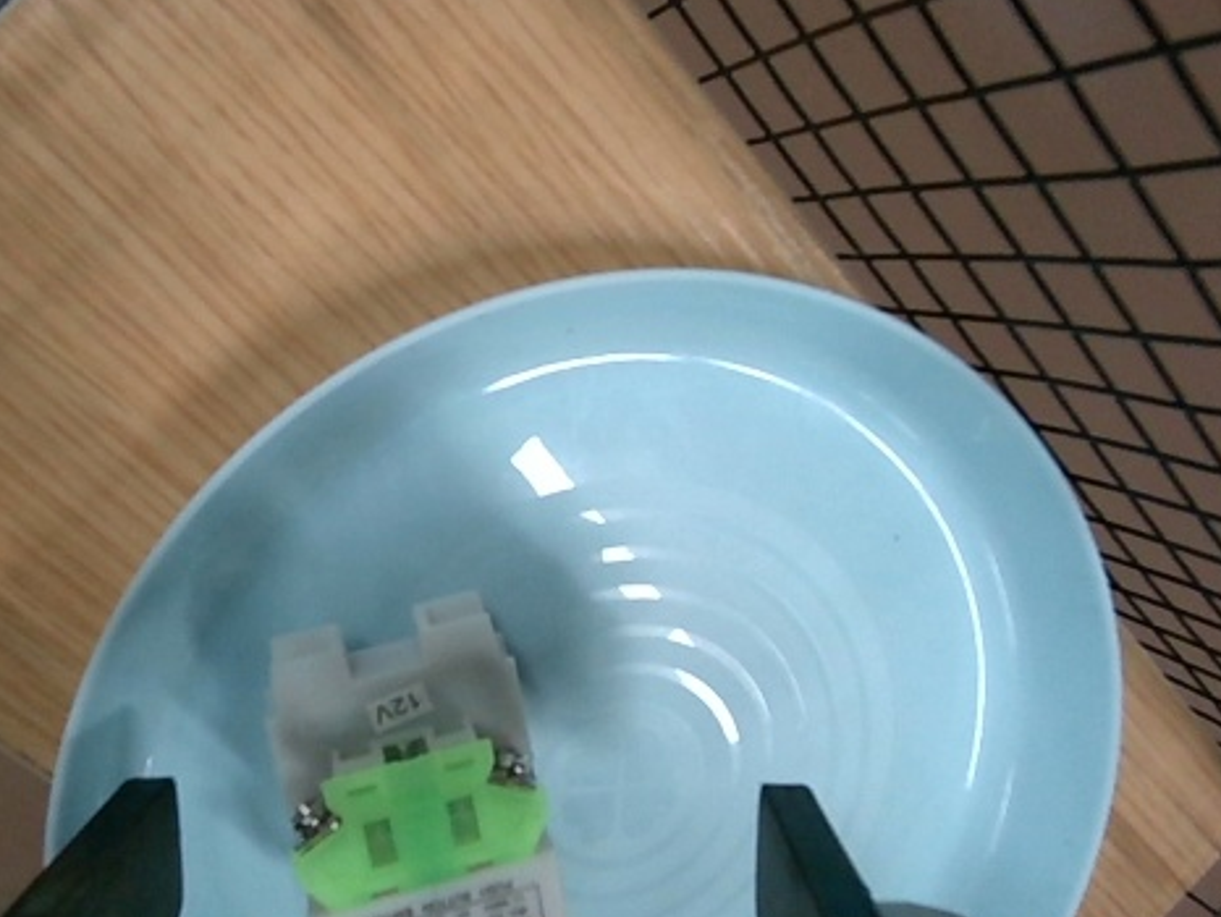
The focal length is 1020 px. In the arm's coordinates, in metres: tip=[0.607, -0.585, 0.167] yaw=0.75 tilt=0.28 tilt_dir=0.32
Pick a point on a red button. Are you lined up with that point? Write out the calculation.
Red button: at (415, 844)
Going straight down, the gripper lands at: (468, 843)
Offset right in the picture ≈ -0.010 m
Offset up in the picture ≈ 0.011 m
Picture right, in the arm's axes = (cos(yaw), sin(yaw)) = (cos(0.75), sin(0.75)) = (0.732, 0.682)
Picture up, in the arm's axes = (-sin(yaw), cos(yaw)) = (-0.682, 0.732)
Move = offset right × picture right + offset up × picture up = -0.010 × (0.732, 0.682) + 0.011 × (-0.682, 0.732) = (-0.015, 0.001) m
Target = tip + move = (0.607, -0.585) + (-0.015, 0.001) = (0.592, -0.584) m
Length of the move = √((-0.015)² + 0.001²) = 0.015 m
Lined up (within 0.02 m)? 0.015 < 0.02, so yes
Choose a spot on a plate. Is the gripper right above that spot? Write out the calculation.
Plate: at (868, 603)
Going straight down, the gripper lands at: (468, 843)
Offset right in the picture ≈ 0.077 m
Offset up in the picture ≈ 0.030 m
Picture right, in the arm's axes = (cos(yaw), sin(yaw)) = (cos(0.75), sin(0.75)) = (0.732, 0.682)
Picture up, in the arm's axes = (-sin(yaw), cos(yaw)) = (-0.682, 0.732)
Move = offset right × picture right + offset up × picture up = 0.077 × (0.732, 0.682) + 0.030 × (-0.682, 0.732) = (0.036, 0.074) m
Target = tip + move = (0.607, -0.585) + (0.036, 0.074) = (0.643, -0.511) m
Length of the move = √(0.036² + 0.074²) = 0.082 m
Lined up (within 0.02 m)? 0.082 ≥ 0.02, so no
